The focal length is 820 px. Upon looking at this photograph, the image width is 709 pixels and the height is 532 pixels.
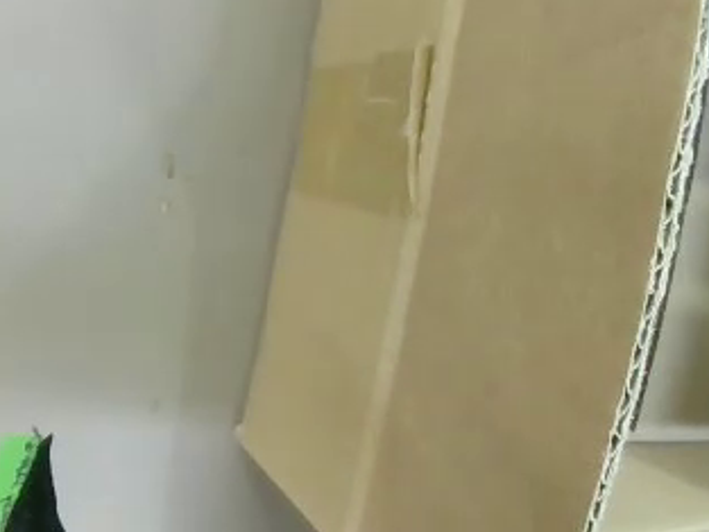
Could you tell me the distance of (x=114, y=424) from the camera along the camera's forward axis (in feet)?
0.977

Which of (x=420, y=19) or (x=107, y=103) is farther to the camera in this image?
(x=107, y=103)

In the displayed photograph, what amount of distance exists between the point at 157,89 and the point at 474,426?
0.188m

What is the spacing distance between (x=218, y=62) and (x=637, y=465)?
0.892 feet

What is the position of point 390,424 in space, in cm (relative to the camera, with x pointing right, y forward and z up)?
(0.9, 19.6, -3.8)

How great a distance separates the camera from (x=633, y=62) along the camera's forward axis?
11.2 cm

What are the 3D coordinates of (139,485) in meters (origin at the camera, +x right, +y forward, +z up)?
(-0.082, 0.306, -0.086)

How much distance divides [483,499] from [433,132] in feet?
0.324

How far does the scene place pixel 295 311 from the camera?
28.6 cm

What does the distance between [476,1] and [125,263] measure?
0.166 m

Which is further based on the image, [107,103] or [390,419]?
[107,103]

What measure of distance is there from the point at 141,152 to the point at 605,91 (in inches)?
7.92

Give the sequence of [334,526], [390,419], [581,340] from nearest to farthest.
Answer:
[581,340], [390,419], [334,526]

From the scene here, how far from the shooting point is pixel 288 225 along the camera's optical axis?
0.305m

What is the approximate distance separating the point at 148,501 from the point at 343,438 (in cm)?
11.6

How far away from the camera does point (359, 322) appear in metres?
0.236

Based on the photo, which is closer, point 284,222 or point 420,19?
point 420,19

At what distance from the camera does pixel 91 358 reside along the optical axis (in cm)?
29.0

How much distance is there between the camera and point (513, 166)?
149mm

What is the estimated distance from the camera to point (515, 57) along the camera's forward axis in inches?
6.09

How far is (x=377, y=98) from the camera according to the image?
246 millimetres

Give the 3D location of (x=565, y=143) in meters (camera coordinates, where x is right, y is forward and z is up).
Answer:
(0.034, 0.130, 0.020)

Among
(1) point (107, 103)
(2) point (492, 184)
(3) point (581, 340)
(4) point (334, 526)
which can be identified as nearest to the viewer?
(3) point (581, 340)
